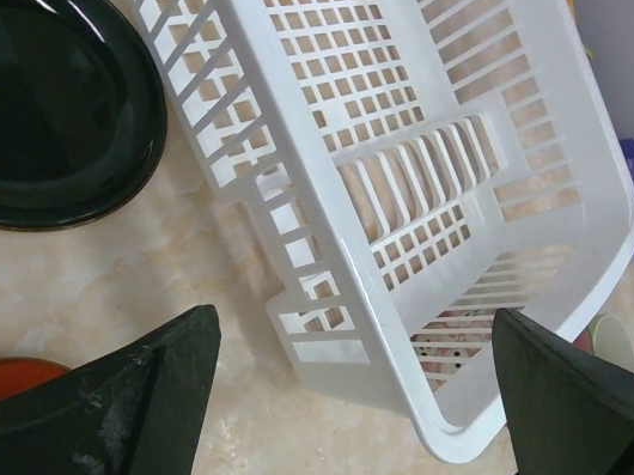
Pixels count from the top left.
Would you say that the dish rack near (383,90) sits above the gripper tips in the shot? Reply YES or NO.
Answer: YES.
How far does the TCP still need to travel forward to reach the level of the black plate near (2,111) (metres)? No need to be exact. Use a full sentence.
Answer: The axial distance from the jaws to the black plate near (2,111) is 0.15 m.
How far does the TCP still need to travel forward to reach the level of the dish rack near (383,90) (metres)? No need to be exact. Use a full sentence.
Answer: The axial distance from the jaws to the dish rack near (383,90) is 0.32 m.
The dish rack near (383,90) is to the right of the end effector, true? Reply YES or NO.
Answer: YES.
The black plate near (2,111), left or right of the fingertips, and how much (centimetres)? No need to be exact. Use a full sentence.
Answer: I need to move sideways to line up with the black plate near (2,111), and the move is 18 cm left.
